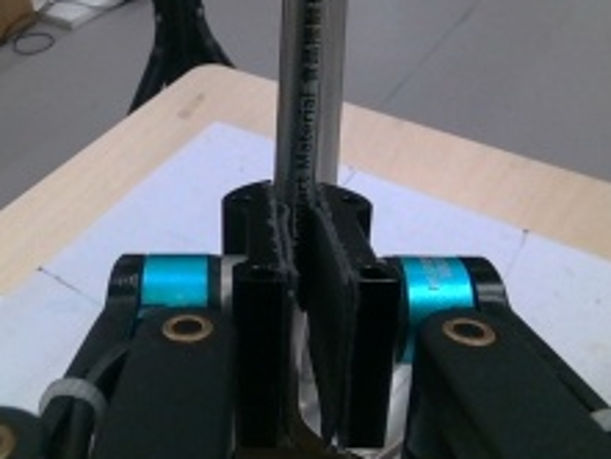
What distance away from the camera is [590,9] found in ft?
7.024

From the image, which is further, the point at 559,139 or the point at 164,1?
the point at 559,139

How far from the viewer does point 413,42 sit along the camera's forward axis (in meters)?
1.964

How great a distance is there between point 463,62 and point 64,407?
1957mm

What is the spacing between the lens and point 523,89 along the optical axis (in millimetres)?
1767

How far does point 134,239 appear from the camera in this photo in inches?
15.64

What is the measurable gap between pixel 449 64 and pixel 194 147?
60.73 inches

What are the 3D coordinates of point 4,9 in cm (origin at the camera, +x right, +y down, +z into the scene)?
(-100.7, -73.7, 186.3)

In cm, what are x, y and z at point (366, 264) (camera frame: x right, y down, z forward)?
(0.8, 0.5, 8.5)

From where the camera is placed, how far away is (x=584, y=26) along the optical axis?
6.721 feet

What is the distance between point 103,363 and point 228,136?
425 millimetres

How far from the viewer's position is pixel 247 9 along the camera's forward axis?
2.130m

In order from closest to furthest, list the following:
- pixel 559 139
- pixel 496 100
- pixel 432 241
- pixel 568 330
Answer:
pixel 568 330 < pixel 432 241 < pixel 559 139 < pixel 496 100

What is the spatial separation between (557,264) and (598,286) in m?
0.026

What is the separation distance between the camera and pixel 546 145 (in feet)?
5.172

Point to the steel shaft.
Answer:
(316, 15)

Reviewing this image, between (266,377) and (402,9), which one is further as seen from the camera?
(402,9)

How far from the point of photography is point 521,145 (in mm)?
1573
